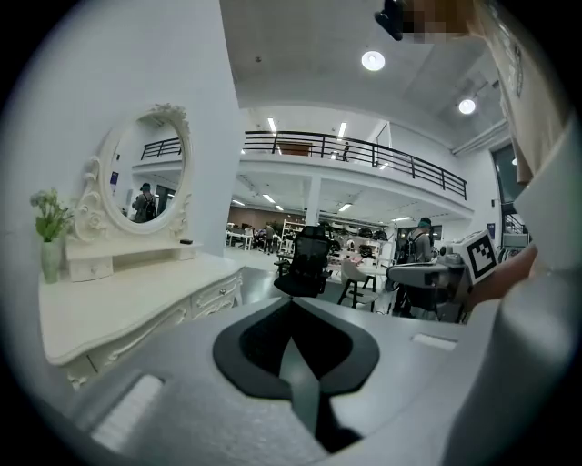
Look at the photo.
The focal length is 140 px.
depth reading for pixel (x=382, y=236): 304 cm
larger camera distance pixel (x=295, y=150) or pixel (x=322, y=268): Pixel (x=295, y=150)
pixel (x=412, y=182) depth: 277 cm
pixel (x=344, y=227) camera range: 309 cm
pixel (x=184, y=172) distance from lens: 72 cm
pixel (x=252, y=217) camera distance: 565 cm
